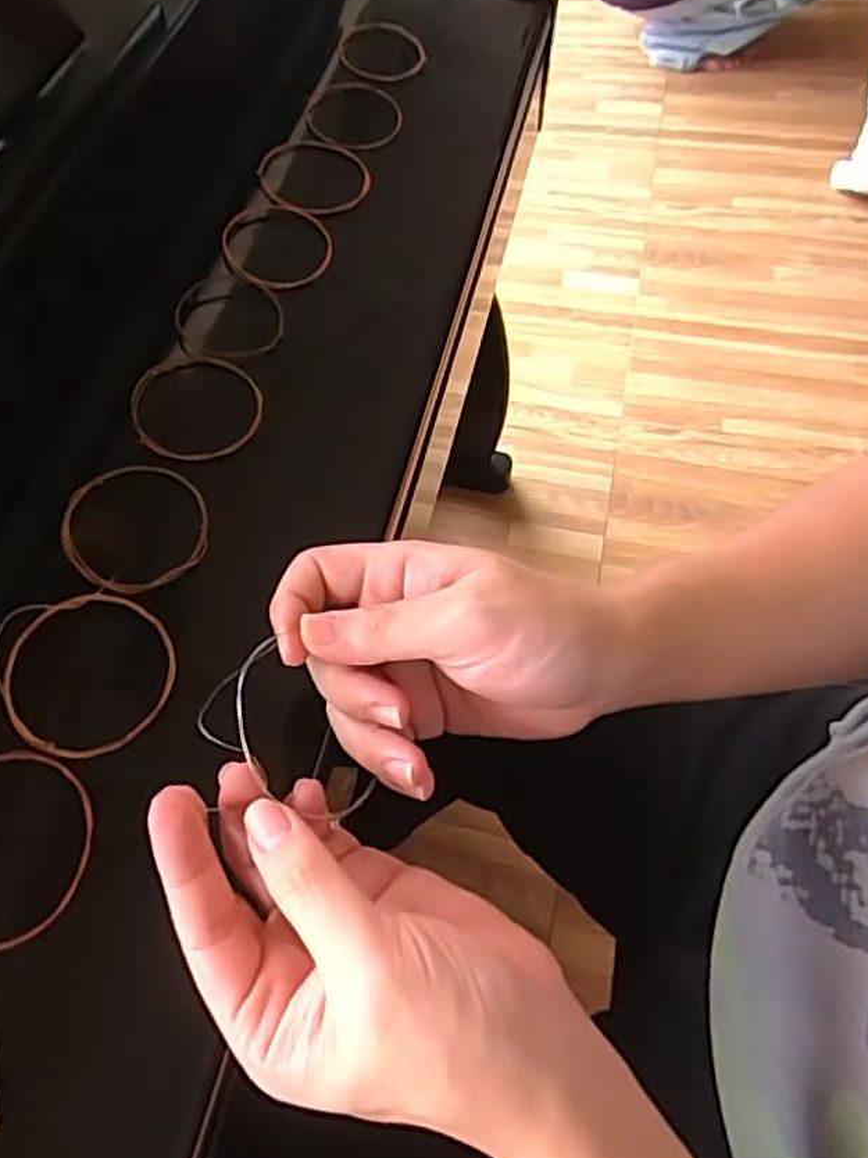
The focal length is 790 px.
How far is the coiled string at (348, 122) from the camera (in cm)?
56.6
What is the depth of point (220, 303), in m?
0.463
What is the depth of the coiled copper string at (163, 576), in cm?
39.9
